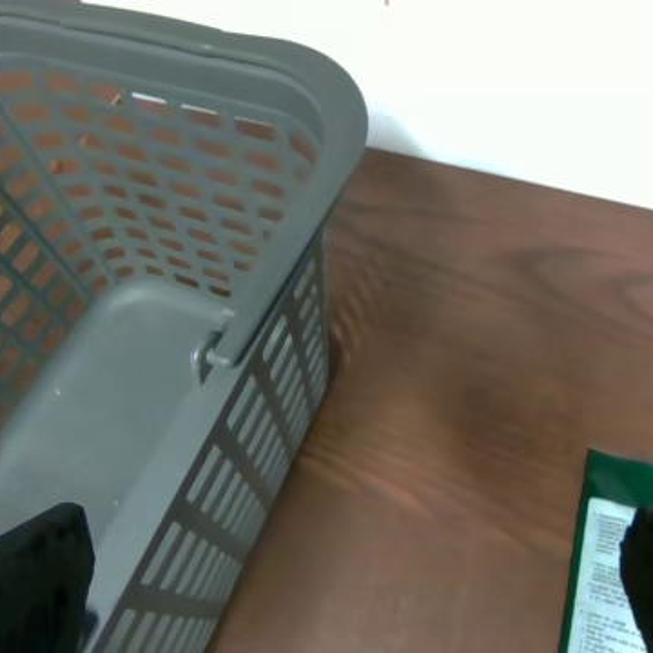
The grey basket at [225, 109], relative to the gripper: left side or right side?
Answer: Should be left.
Does the hand have to go higher or lower in its camera image to point at the grey basket at [225, 109]?
Answer: Direction: up.
Advance the TCP 12 centimetres along its approach direction: would it remain short of the grey basket at [225, 109]? (Y/N)
Answer: Y.
